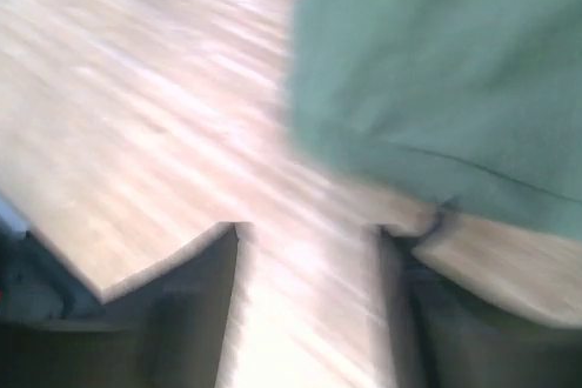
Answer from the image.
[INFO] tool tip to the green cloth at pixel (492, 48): 4 in
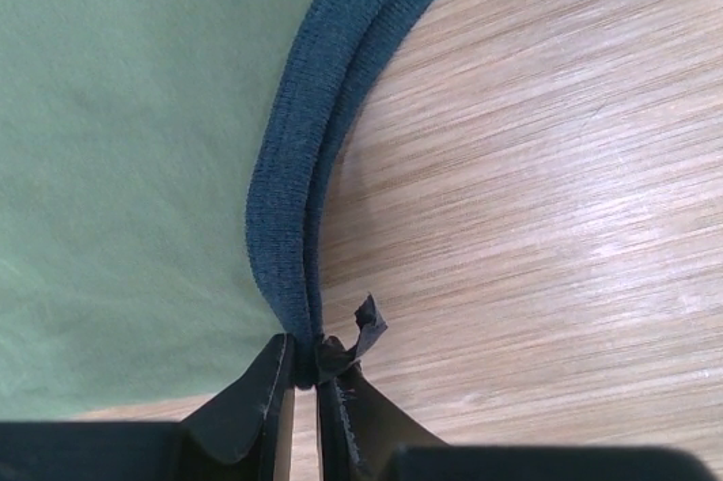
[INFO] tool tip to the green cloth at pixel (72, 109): 4 in
